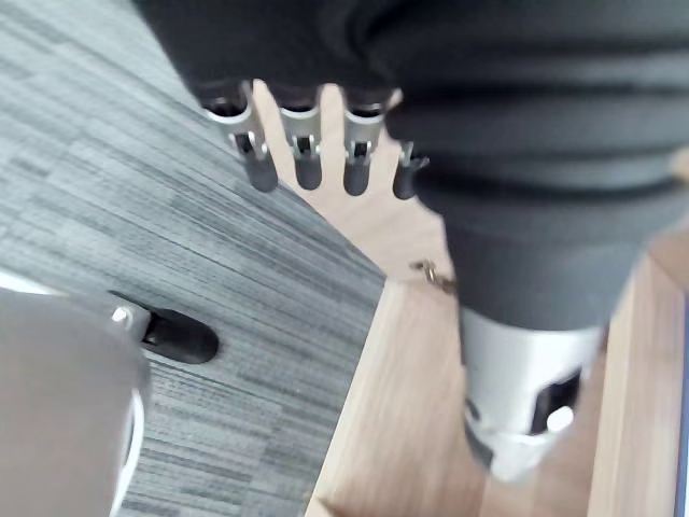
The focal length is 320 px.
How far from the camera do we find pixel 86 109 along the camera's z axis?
0.554 metres

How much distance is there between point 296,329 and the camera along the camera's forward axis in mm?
664

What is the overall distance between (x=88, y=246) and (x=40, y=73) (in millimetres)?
305

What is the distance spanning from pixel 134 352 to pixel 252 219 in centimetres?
48.6

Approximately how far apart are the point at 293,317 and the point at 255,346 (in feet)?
0.310

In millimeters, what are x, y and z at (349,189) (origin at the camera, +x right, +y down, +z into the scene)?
(-2, -40, 166)

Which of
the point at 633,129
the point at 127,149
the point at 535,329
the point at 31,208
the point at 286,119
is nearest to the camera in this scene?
the point at 633,129

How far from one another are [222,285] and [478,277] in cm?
59.9

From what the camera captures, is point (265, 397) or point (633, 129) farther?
point (265, 397)

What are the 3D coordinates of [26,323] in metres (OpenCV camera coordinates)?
(-0.158, 0.027, 0.156)

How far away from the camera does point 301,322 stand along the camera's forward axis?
676mm

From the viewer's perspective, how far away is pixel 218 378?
564 millimetres

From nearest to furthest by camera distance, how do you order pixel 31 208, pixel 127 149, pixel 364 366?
pixel 31 208, pixel 127 149, pixel 364 366

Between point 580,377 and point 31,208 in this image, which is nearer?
point 580,377

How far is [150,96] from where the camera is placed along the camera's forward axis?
0.623m

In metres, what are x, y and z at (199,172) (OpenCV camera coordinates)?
(-0.299, -0.183, 0.634)

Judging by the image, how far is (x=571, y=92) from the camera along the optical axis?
0.036m

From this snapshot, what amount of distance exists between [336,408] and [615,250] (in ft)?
2.295

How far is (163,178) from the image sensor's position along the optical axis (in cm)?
59.2

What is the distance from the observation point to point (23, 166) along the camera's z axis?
48.6 cm

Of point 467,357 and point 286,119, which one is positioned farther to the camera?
point 286,119

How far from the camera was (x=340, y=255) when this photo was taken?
0.792 meters

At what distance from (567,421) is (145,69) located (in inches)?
32.76
